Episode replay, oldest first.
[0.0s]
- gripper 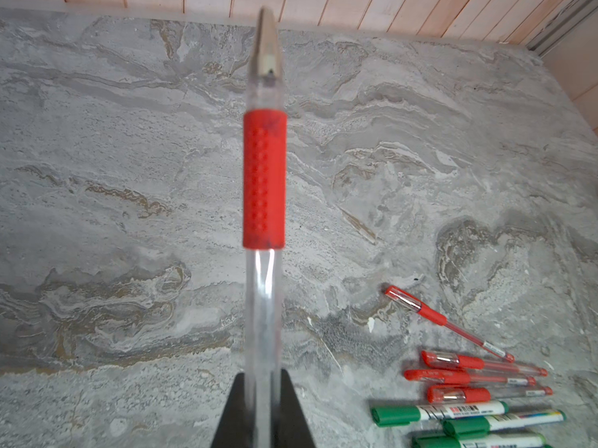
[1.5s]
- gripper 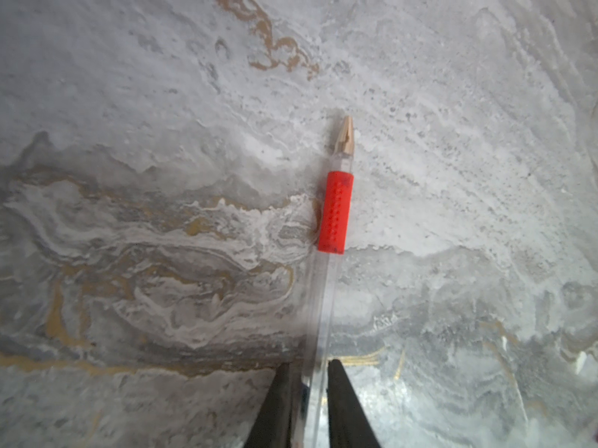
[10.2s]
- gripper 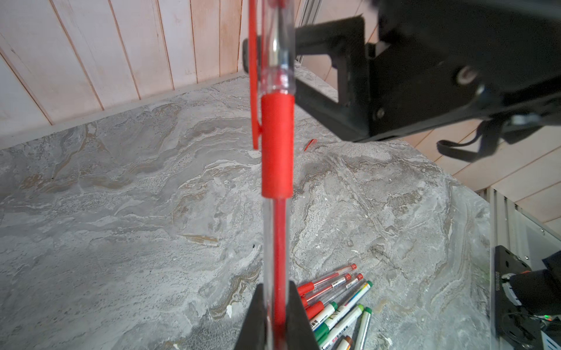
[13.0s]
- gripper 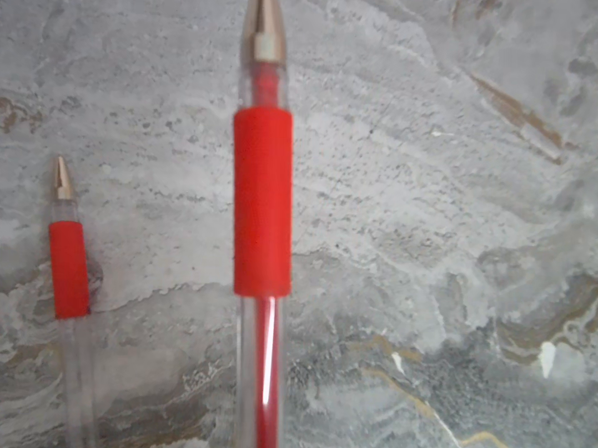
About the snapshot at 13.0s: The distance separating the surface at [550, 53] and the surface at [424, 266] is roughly four inches.
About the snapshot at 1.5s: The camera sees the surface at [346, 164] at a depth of four inches.
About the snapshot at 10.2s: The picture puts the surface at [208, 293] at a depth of ten inches.
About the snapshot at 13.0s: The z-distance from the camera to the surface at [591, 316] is six inches.
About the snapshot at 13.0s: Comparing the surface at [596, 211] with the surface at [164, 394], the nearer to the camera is the surface at [164, 394].
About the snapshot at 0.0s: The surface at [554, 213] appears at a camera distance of seventeen inches.
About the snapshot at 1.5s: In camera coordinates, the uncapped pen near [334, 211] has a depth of four inches.
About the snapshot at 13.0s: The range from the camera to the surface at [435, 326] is six inches.
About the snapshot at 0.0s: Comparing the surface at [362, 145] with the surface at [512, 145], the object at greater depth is the surface at [512, 145].
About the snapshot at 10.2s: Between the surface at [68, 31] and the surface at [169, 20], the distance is six inches.
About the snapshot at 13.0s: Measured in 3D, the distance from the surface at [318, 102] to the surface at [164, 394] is five inches.
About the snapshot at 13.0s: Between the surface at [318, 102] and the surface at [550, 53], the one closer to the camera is the surface at [318, 102].
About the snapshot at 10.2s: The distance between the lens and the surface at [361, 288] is twelve inches.
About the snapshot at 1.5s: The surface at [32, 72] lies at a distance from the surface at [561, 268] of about ten inches.
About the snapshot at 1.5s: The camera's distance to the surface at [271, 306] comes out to four inches.
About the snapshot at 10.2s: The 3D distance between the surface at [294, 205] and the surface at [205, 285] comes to seven inches.
